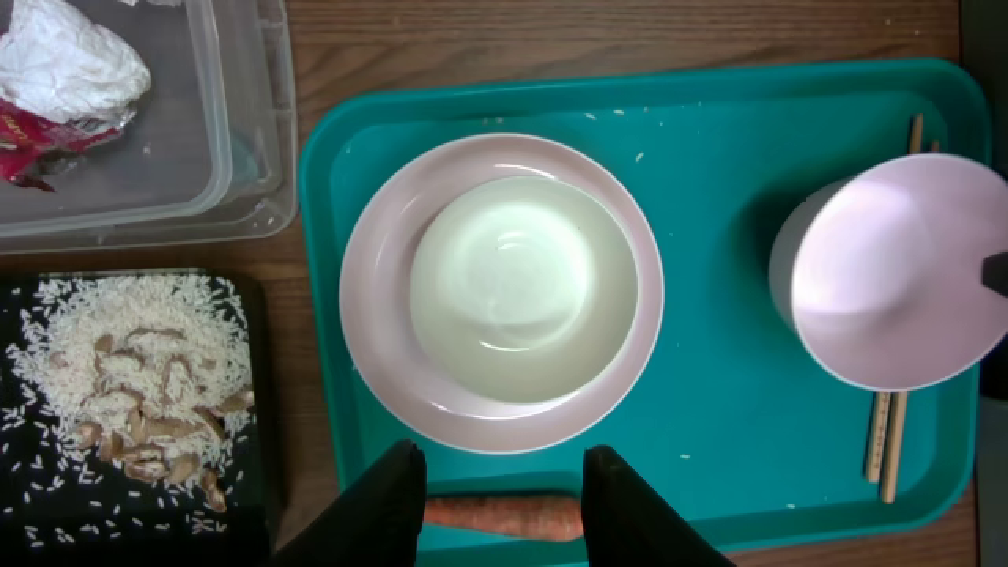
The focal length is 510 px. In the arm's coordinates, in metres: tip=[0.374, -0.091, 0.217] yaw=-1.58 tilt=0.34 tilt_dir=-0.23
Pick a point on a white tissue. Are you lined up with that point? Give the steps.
White tissue: pixel (74, 76)
Going straight down, the gripper lands at: (476, 297)
Error right in the picture ≈ -0.200 m
Error up in the picture ≈ 0.116 m
Picture right, in the arm's axes = (cos(yaw), sin(yaw)) = (cos(-1.58), sin(-1.58)) = (-0.009, -1.000)
Picture up, in the arm's axes = (-sin(yaw), cos(yaw)) = (1.000, -0.009)
Move = error right · picture right + error up · picture up = -0.200 · (-0.009, -1.000) + 0.116 · (1.000, -0.009) = (0.118, 0.199) m
Target = tip + move = (0.374, -0.091) + (0.118, 0.199) = (0.492, 0.108) m
Distance to move = √(0.118² + 0.199²) = 0.231 m
Lined up (within 0.02 m)? 0.231 ≥ 0.02, so no
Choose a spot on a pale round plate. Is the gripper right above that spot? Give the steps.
Pale round plate: pixel (470, 422)
Going straight down, the gripper lands at: (476, 297)
Error right in the picture ≈ -0.004 m
Error up in the picture ≈ -0.077 m
Picture right, in the arm's axes = (cos(yaw), sin(yaw)) = (cos(-1.58), sin(-1.58)) = (-0.009, -1.000)
Picture up, in the arm's axes = (-sin(yaw), cos(yaw)) = (1.000, -0.009)
Move = error right · picture right + error up · picture up = -0.004 · (-0.009, -1.000) + (-0.077) · (1.000, -0.009) = (-0.077, 0.005) m
Target = tip + move = (0.374, -0.091) + (-0.077, 0.005) = (0.297, -0.086) m
Distance to move = √((-0.077)² + 0.005²) = 0.077 m
Lined up (within 0.02 m)? 0.077 ≥ 0.02, so no
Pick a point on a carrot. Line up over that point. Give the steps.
Carrot: pixel (541, 517)
Going straight down, the gripper lands at: (476, 297)
Error right in the picture ≈ 0.039 m
Error up in the picture ≈ -0.135 m
Picture right, in the arm's axes = (cos(yaw), sin(yaw)) = (cos(-1.58), sin(-1.58)) = (-0.009, -1.000)
Picture up, in the arm's axes = (-sin(yaw), cos(yaw)) = (1.000, -0.009)
Move = error right · picture right + error up · picture up = 0.039 · (-0.009, -1.000) + (-0.135) · (1.000, -0.009) = (-0.135, -0.038) m
Target = tip + move = (0.374, -0.091) + (-0.135, -0.038) = (0.239, -0.129) m
Distance to move = √((-0.135)² + (-0.038)²) = 0.140 m
Lined up before moving (within 0.02 m)? 0.140 ≥ 0.02, so no
